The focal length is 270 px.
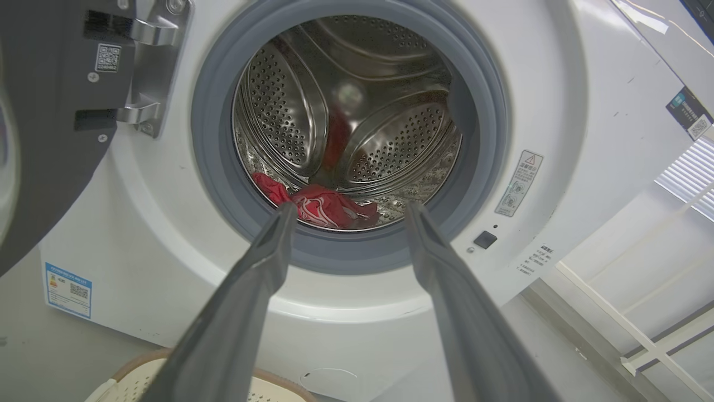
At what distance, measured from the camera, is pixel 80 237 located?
13.35 inches

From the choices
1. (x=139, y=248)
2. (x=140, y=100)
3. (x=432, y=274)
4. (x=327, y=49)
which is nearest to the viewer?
(x=432, y=274)

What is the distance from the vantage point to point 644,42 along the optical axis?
23.0 cm

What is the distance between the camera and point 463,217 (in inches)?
13.38

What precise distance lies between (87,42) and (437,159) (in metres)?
0.67

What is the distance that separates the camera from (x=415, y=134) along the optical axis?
28.05 inches

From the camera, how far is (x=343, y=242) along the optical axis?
42.4 centimetres

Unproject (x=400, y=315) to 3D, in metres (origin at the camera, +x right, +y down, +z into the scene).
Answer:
(0.069, 0.182, 0.408)

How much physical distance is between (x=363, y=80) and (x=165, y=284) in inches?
21.39

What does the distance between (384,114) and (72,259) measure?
629mm

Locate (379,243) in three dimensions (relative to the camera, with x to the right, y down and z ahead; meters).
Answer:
(0.037, 0.075, 0.408)

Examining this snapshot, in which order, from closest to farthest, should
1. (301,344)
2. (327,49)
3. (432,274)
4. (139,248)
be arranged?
(432,274), (139,248), (301,344), (327,49)

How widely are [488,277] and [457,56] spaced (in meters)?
0.28

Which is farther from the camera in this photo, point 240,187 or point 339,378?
point 339,378

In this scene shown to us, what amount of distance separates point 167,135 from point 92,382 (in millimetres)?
417

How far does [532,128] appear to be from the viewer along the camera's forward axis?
0.936ft

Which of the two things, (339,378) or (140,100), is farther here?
(339,378)

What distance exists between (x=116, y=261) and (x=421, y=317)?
1.420 feet

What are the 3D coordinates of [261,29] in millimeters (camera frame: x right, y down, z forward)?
(-84, -148, 244)

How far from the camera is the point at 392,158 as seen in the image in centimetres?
74.4

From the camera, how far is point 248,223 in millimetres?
351

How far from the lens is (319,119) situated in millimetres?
674

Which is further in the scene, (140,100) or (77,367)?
(77,367)
